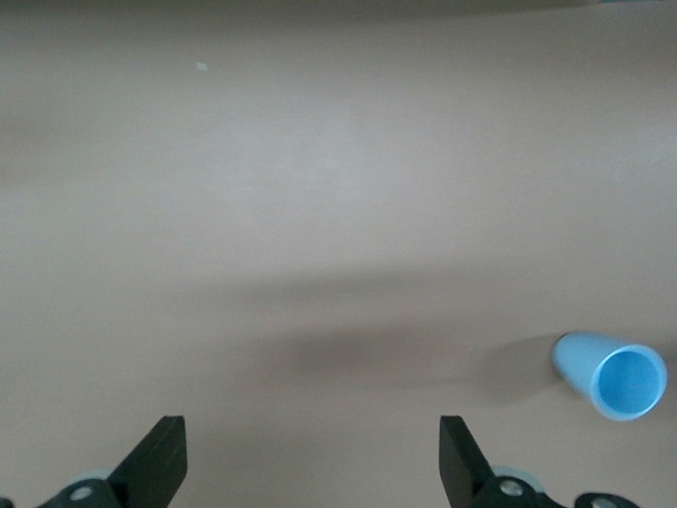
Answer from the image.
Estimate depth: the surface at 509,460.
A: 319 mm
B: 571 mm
B
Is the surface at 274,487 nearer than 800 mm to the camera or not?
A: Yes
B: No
A
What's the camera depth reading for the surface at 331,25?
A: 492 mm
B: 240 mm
A
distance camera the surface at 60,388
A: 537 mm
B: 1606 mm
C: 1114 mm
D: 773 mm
A
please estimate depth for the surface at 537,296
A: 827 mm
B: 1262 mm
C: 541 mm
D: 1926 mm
C
